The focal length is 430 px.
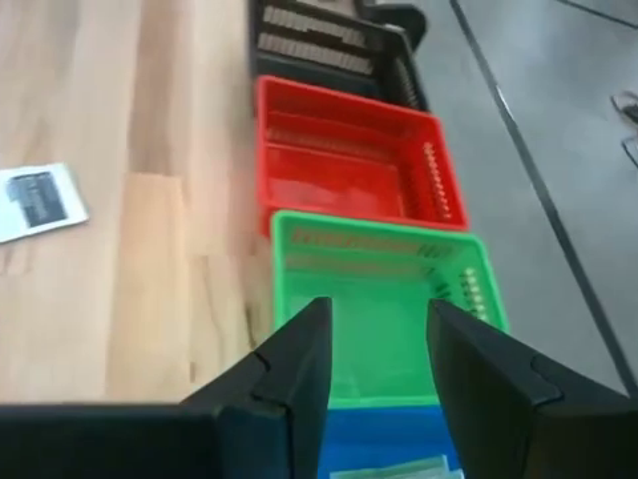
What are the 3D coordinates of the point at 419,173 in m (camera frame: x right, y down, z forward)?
(0.084, -0.055, 0.357)

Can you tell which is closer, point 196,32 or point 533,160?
point 196,32

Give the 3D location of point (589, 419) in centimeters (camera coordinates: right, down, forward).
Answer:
(3.0, 2.0, 4.6)

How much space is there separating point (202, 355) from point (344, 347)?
0.295 feet

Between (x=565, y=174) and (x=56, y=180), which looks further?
(x=565, y=174)

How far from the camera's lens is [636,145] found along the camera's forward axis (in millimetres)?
2409

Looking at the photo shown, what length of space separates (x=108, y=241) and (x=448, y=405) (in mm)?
245

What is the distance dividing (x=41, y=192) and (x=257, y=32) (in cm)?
20.8

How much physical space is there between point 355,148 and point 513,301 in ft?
4.428

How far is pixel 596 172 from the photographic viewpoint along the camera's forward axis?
213.6cm

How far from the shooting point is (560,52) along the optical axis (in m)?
2.694

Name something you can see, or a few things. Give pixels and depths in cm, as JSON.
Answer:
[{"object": "blue bin", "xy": [366, 446], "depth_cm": 25.9}]

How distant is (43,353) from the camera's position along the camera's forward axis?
0.232 metres

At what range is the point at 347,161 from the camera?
37.1 centimetres

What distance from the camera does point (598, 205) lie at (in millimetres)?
1990

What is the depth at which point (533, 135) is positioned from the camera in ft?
6.907

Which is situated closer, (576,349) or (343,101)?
(343,101)

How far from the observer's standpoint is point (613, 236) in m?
1.908
